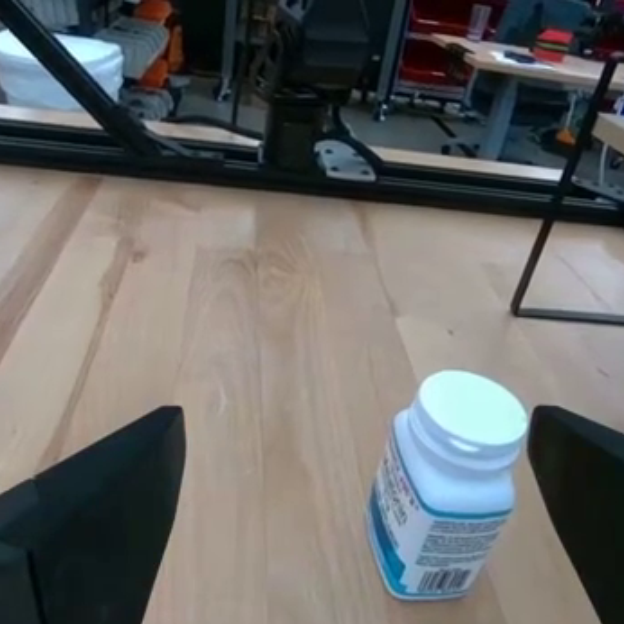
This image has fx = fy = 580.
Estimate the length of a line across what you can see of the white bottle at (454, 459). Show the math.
Physical size ≈ 9.0 cm
Opposite edges: (410, 600), (480, 378)
Size in pixels = √((480 - 410)² + (600 - 378)²) = 233 px
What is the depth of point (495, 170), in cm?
67.3
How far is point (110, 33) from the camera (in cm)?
240.0
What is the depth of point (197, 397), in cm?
30.8
